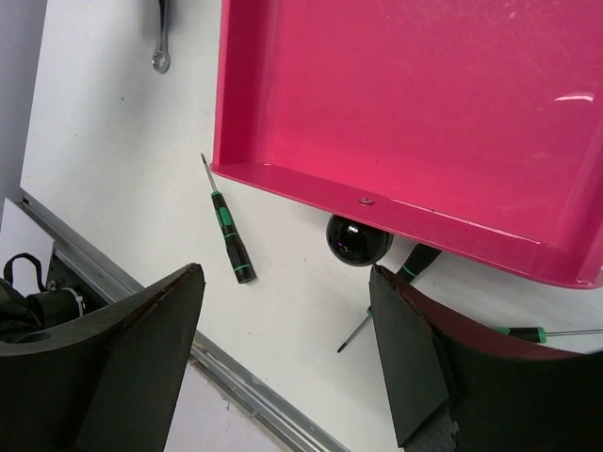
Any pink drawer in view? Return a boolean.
True
